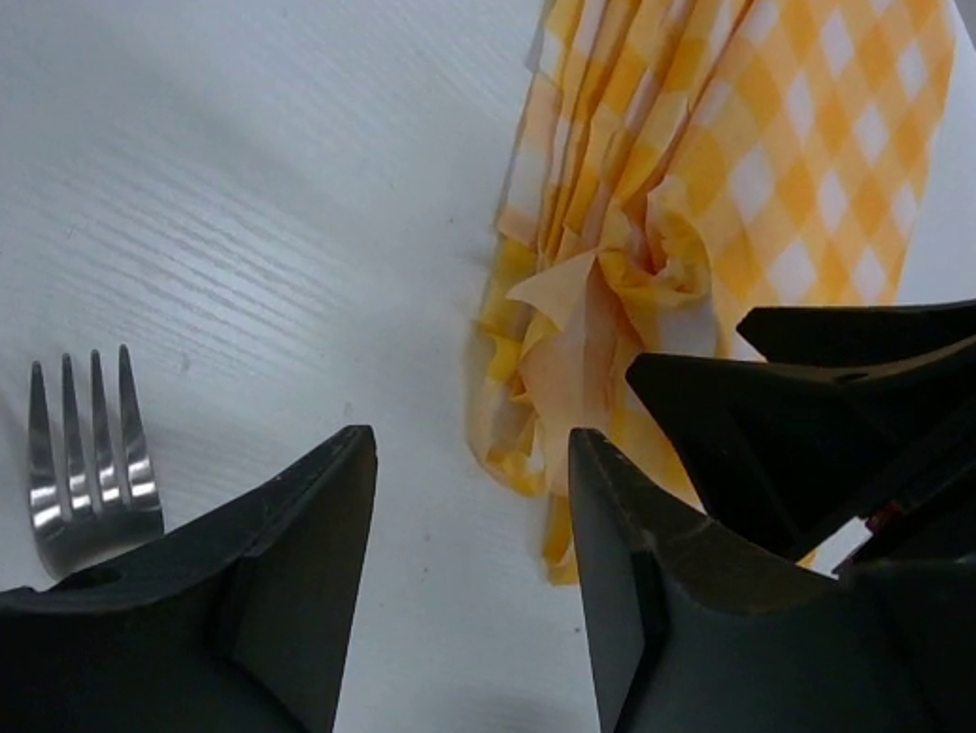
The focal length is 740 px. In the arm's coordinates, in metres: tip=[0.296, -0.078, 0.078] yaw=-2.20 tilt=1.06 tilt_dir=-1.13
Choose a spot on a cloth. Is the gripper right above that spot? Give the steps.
Cloth: pixel (739, 95)
Going straight down, the gripper lands at: (311, 411)
Gap right in the picture ≈ 0.170 m
Gap up in the picture ≈ 0.116 m
Picture right, in the arm's axes = (cos(yaw), sin(yaw)) = (cos(-2.20), sin(-2.20)) = (-0.589, -0.808)
Picture up, in the arm's axes = (-sin(yaw), cos(yaw)) = (0.808, -0.589)
Move = gap right × picture right + gap up × picture up = 0.170 × (-0.589, -0.808) + 0.116 × (0.808, -0.589) = (-0.006, -0.206) m
Goal = tip + move = (0.296, -0.078) + (-0.006, -0.206) = (0.290, -0.284) m
Length of the move = √((-0.006)² + (-0.206)²) = 0.206 m
Lined up (within 0.02 m)? 0.206 ≥ 0.02, so no
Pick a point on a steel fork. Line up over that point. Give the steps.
Steel fork: pixel (97, 511)
Going straight down, the gripper lands at: (311, 411)
Gap right in the picture ≈ -0.055 m
Gap up in the picture ≈ -0.019 m
Picture right, in the arm's axes = (cos(yaw), sin(yaw)) = (cos(-2.20), sin(-2.20)) = (-0.589, -0.808)
Picture up, in the arm's axes = (-sin(yaw), cos(yaw)) = (0.808, -0.589)
Move = gap right × picture right + gap up × picture up = -0.055 × (-0.589, -0.808) + (-0.019) × (0.808, -0.589) = (0.017, 0.056) m
Goal = tip + move = (0.296, -0.078) + (0.017, 0.056) = (0.313, -0.022) m
Length of the move = √(0.017² + 0.056²) = 0.059 m
Lined up to begin with (within 0.02 m)? 0.059 ≥ 0.02, so no
